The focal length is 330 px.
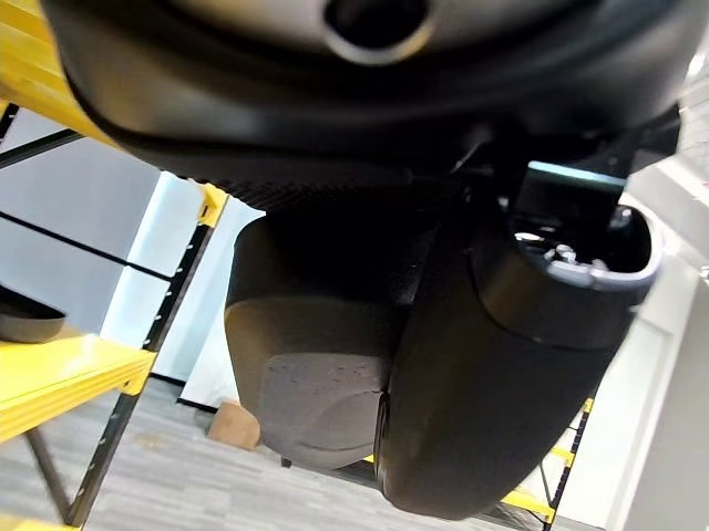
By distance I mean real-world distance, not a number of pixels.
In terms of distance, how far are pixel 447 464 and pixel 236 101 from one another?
3.46 inches

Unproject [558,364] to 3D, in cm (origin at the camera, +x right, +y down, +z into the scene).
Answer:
(3.5, 1.5, 6.2)

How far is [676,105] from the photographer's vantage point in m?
0.052

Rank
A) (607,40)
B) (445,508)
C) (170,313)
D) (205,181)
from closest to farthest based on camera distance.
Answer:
1. (607,40)
2. (205,181)
3. (445,508)
4. (170,313)

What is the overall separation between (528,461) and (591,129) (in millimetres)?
72

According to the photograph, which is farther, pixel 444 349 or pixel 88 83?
pixel 444 349

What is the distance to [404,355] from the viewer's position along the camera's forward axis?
0.265 feet

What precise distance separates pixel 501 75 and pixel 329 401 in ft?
0.300

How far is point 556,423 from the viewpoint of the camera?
71mm

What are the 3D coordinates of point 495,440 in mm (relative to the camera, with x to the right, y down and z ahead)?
(28, 35, 76)

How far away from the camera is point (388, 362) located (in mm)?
89

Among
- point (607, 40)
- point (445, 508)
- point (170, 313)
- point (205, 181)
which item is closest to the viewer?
point (607, 40)

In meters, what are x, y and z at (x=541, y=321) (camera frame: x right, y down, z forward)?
(0.029, 0.006, 0.058)

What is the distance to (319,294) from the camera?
0.081 m

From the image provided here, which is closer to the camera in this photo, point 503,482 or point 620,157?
point 620,157

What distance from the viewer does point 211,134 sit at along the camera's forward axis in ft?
0.173

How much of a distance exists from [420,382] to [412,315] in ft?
0.050

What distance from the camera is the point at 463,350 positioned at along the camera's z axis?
2.58 inches

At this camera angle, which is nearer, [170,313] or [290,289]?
[290,289]

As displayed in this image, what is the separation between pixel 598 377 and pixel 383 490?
69mm

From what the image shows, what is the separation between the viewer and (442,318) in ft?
0.223

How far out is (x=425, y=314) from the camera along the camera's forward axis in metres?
0.072
